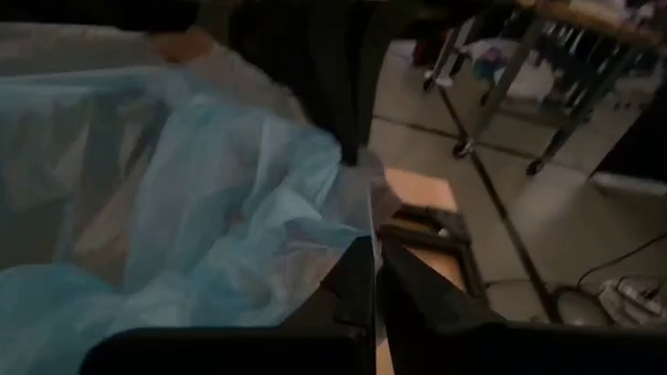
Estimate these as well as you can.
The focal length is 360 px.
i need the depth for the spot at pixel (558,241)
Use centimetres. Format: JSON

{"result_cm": 193.2}

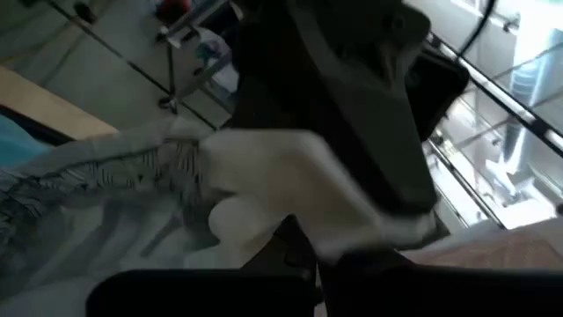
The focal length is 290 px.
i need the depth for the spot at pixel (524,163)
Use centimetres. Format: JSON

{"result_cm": 342.8}

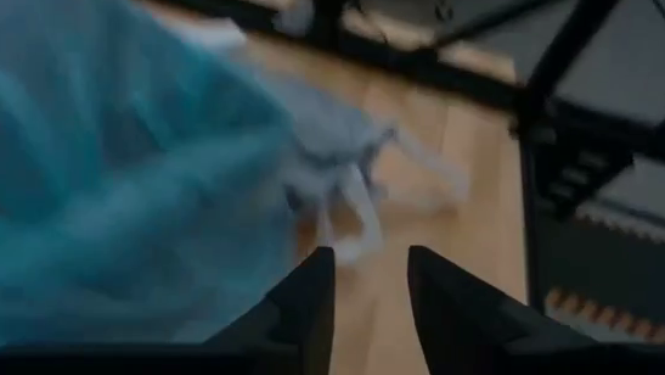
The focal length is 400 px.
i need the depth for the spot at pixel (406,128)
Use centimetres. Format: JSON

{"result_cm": 58.4}

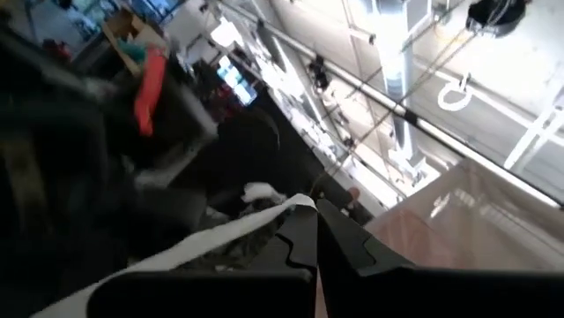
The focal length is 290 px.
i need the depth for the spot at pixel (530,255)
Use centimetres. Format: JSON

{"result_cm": 72.1}

